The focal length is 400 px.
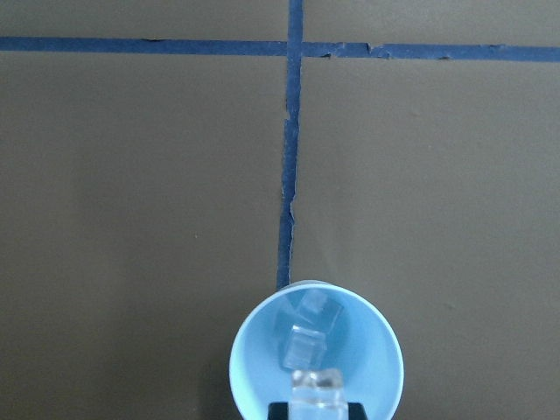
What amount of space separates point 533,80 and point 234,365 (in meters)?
0.251

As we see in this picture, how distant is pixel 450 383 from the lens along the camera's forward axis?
0.257m

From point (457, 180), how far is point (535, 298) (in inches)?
3.52

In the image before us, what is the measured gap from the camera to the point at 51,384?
269 mm

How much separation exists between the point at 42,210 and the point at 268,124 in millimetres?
163

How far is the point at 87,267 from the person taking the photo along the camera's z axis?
0.270 metres

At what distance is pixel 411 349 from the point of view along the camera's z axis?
25.9cm

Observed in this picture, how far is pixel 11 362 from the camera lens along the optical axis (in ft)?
0.888

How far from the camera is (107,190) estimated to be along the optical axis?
271 mm

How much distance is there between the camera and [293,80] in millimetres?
266

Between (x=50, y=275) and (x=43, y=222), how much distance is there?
0.036 meters

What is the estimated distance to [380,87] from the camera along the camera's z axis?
0.865 ft

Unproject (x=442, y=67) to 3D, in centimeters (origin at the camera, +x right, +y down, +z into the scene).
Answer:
(10.4, -9.1, 26.2)

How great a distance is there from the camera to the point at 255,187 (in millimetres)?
266

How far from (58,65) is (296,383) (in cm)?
25.5

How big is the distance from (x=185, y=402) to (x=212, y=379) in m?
0.023

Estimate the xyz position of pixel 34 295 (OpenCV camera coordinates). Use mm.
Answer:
(-166, 58, 271)

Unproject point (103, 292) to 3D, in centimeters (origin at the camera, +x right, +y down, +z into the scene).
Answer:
(-11.8, 5.6, 26.9)
